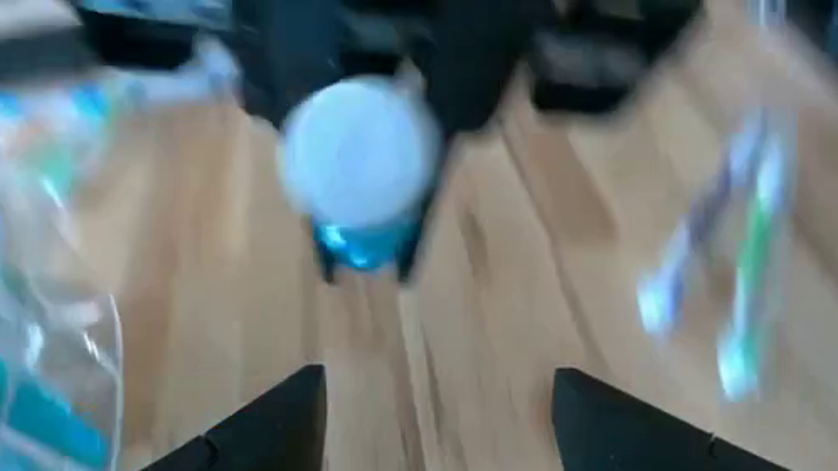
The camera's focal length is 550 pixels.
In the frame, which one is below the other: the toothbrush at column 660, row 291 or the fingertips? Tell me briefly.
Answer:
The fingertips appear below the toothbrush at column 660, row 291 in the frame.
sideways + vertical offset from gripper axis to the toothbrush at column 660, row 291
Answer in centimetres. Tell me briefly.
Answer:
Go 12.3 centimetres to the right and 3.2 centimetres down.
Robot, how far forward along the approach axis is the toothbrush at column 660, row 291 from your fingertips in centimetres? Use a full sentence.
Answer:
Projected onto the approach axis, the distance from the fingertips to the toothbrush at column 660, row 291 comes to 16.5 centimetres.
